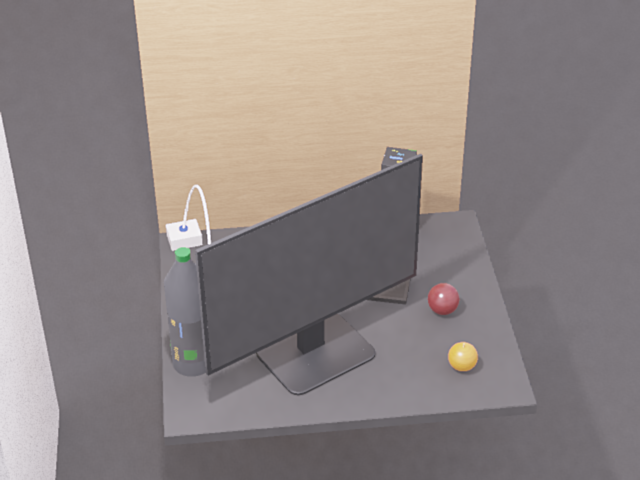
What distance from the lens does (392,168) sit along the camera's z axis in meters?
2.615

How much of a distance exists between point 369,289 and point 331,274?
136mm

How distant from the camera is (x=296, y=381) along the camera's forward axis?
2732 millimetres

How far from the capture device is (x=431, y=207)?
11.264 feet

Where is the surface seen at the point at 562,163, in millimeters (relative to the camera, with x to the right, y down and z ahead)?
(810, -256, 4341)

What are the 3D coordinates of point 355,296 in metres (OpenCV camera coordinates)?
(0.076, 0.121, 2.771)

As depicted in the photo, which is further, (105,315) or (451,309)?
(105,315)

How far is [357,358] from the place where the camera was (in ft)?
9.130

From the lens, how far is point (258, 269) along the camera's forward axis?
8.343 ft

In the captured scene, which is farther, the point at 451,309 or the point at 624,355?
the point at 624,355

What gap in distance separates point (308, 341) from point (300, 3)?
795mm

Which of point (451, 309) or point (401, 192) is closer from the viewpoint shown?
point (401, 192)

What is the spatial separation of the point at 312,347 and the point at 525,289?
1.239m

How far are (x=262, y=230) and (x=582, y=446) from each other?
1327 mm

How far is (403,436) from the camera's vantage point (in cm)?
342.3

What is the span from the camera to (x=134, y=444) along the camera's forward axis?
11.176 ft

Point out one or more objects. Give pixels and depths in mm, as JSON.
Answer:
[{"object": "bottle", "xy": [184, 315], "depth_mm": 2644}, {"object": "ball", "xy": [443, 299], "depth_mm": 2853}]

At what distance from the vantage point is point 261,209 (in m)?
3.375
